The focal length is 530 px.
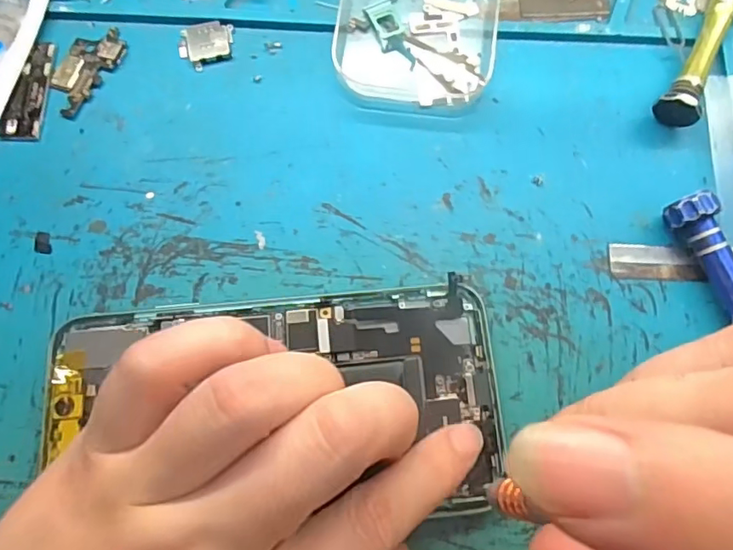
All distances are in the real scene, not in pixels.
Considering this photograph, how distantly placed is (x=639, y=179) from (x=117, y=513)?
0.670 ft

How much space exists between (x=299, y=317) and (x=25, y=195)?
11.6 cm

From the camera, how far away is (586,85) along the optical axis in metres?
0.214

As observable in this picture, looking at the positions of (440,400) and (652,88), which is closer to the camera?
(440,400)

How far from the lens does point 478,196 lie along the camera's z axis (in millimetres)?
204

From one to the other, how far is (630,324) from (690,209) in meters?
0.046

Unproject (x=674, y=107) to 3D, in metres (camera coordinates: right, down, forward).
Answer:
(0.118, -0.064, 0.198)

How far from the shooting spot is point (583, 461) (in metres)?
0.063

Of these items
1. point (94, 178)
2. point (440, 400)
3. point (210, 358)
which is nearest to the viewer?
point (210, 358)

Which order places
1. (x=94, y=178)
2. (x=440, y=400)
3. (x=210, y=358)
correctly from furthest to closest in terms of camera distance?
(x=94, y=178), (x=440, y=400), (x=210, y=358)

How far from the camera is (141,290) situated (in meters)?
0.197

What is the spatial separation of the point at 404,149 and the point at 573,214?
0.229 feet

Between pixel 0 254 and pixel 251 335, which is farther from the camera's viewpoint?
pixel 0 254

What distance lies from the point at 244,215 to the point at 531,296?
4.39 inches

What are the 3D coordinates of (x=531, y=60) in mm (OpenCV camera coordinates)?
(69, -90, 218)

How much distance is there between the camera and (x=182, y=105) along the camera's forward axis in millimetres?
213

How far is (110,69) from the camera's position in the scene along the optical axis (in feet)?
0.708

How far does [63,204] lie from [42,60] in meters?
0.064

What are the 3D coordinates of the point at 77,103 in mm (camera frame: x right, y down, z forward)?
(-116, -69, 213)

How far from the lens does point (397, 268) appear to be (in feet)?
0.650

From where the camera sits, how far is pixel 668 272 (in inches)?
7.64

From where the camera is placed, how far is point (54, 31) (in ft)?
0.718
